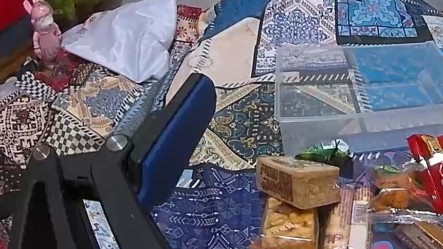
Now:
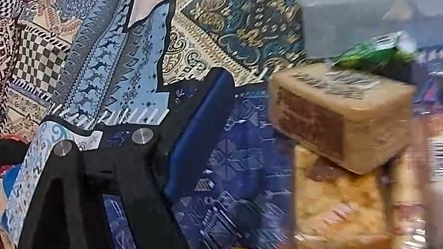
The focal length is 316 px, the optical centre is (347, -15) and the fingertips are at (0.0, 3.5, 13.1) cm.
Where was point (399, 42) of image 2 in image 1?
[338, 145]
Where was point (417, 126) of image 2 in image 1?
[346, 193]
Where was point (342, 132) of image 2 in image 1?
[291, 185]
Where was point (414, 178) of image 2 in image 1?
[340, 221]
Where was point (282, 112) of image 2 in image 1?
[263, 178]
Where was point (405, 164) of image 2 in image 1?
[336, 214]
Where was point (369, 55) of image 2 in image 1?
[318, 151]
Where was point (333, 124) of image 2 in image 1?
[287, 181]
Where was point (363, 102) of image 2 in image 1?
[303, 169]
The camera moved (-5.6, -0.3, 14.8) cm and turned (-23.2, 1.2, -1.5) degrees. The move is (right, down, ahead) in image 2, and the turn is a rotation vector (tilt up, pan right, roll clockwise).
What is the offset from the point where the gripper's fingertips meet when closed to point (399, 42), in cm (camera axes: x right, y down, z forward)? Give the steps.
Match in image 1: (338, 145)
Lens distortion: large, but it mostly cancels out here
Corrected for the turn = (338, 145) rotated by (23.2, -1.2, 1.5) degrees = (330, 5)
Disparity in x = 330 − 399 = -69 px
Pixels from centre = 330 − 347 = -17 px
Depth = (focal length × move right − pixels from centre × move ahead) / disparity = (316 × (-5.6) − (-17) × 14.8) / (-69) = (-1769.6 − (-251.6)) / (-69) = -1518 / (-69) = 22.0 cm
Right of the camera ≈ 3.7 cm
Down from the camera ≈ 4.1 cm
From the fingertips = (right, down, depth) − fingertips = (3.7, 4.1, 22.0) − (0.0, 3.5, 13.1) = (3.7, 0.6, 8.9) cm
Between the fingers? no
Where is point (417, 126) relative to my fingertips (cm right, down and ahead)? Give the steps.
Match in image 1: (346, 193)
Lens distortion: too large to triangulate
Estimated depth ≈ 18.7 cm
Right of the camera ≈ 4.5 cm
Down from the camera ≈ 9.1 cm
From the fingertips = (right, down, depth) − fingertips = (4.5, 9.1, 18.7) − (0.0, 3.5, 13.1) = (4.5, 5.6, 5.6) cm
Between the fingers? no
